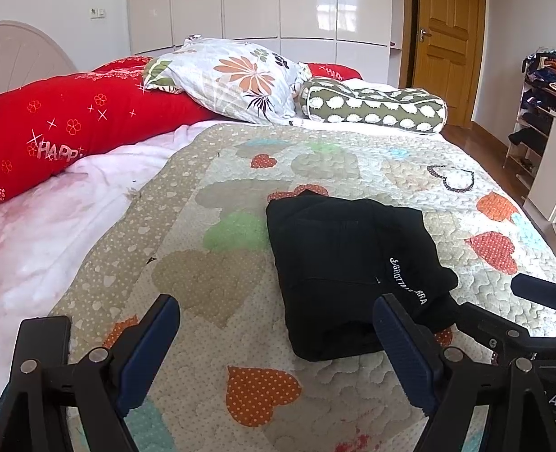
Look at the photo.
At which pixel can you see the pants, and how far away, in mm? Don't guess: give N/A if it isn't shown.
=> [349, 268], 244 mm
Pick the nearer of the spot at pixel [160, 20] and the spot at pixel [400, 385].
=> The spot at pixel [400, 385]
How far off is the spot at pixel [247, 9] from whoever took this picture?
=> 1594 mm
